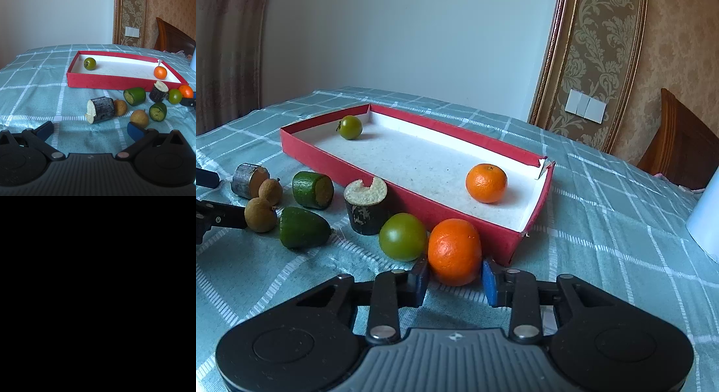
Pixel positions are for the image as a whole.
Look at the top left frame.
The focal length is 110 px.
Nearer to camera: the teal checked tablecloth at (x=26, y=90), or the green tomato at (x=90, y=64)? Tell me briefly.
Closer: the teal checked tablecloth
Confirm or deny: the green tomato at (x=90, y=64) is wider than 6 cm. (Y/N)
N
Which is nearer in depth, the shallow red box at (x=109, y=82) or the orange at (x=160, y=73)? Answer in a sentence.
The shallow red box is closest.
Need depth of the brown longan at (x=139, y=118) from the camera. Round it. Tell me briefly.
Maybe 14 cm.
